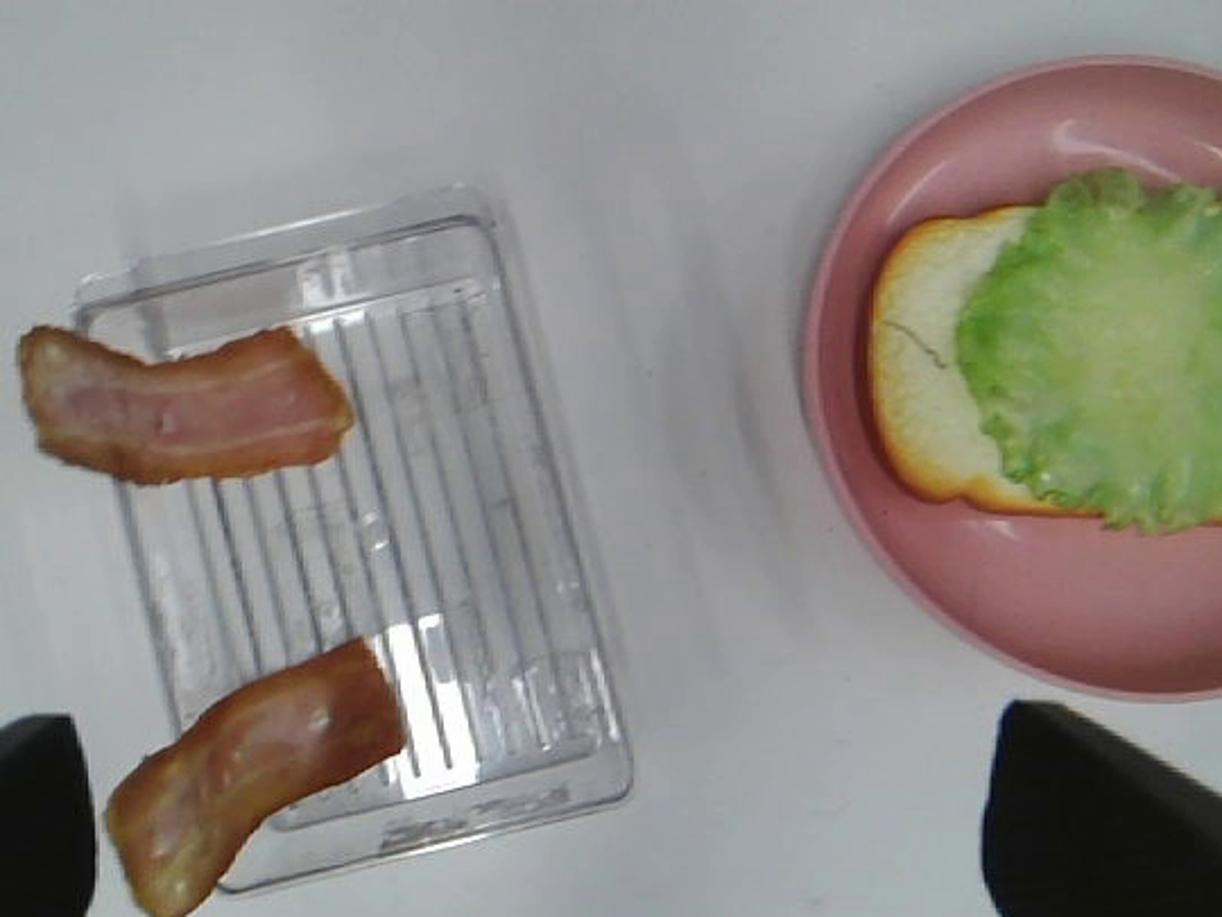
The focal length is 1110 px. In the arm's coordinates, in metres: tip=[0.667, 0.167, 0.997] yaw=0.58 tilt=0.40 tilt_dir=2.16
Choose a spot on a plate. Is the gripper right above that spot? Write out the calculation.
Plate: at (996, 614)
Going straight down, the gripper lands at: (526, 610)
Error right in the image ≈ 0.156 m
Error up in the image ≈ 0.002 m
Image right, in the arm's axes = (cos(yaw), sin(yaw)) = (cos(0.58), sin(0.58)) = (0.836, 0.548)
Image up, in the arm's axes = (-sin(yaw), cos(yaw)) = (-0.548, 0.836)
Move = error right · image right + error up · image up = 0.156 · (0.836, 0.548) + 0.002 · (-0.548, 0.836) = (0.129, 0.087) m
New position = tip + move = (0.667, 0.167) + (0.129, 0.087) = (0.796, 0.254) m
Distance to move = √(0.129² + 0.087²) = 0.156 m
Lined up (within 0.02 m)? 0.156 ≥ 0.02, so no
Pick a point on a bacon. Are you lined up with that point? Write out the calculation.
Bacon: at (184, 406)
Going straight down, the gripper lands at: (526, 610)
Error right in the image ≈ -0.117 m
Error up in the image ≈ 0.068 m
Image right, in the arm's axes = (cos(yaw), sin(yaw)) = (cos(0.58), sin(0.58)) = (0.836, 0.548)
Image up, in the arm's axes = (-sin(yaw), cos(yaw)) = (-0.548, 0.836)
Move = error right · image right + error up · image up = -0.117 · (0.836, 0.548) + 0.068 · (-0.548, 0.836) = (-0.135, -0.007) m
New position = tip + move = (0.667, 0.167) + (-0.135, -0.007) = (0.532, 0.160) m
Distance to move = √((-0.135)² + (-0.007)²) = 0.135 m
Lined up (within 0.02 m)? 0.135 ≥ 0.02, so no
